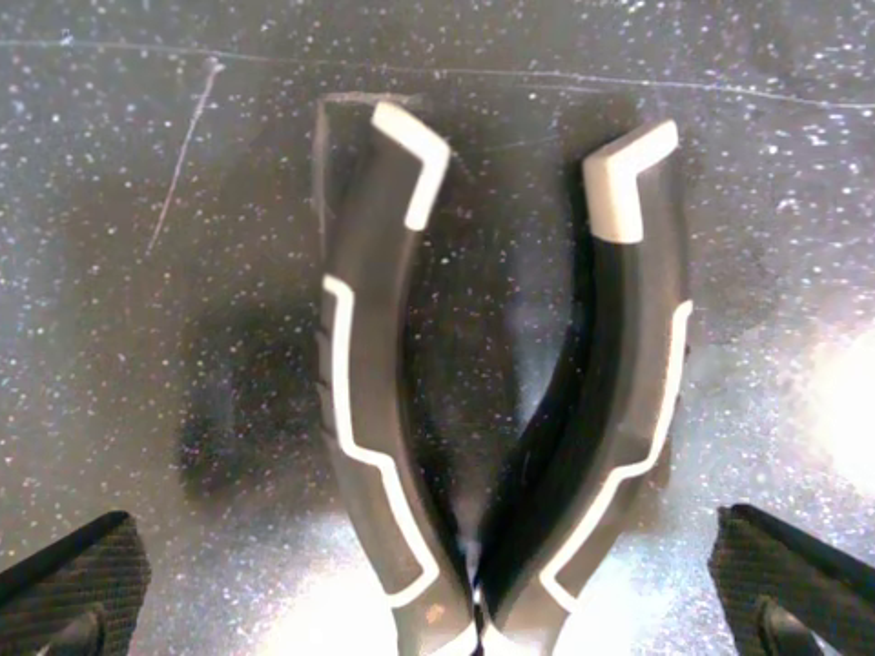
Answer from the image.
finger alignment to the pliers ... Right: 2.2 cm and up: 0.3 cm
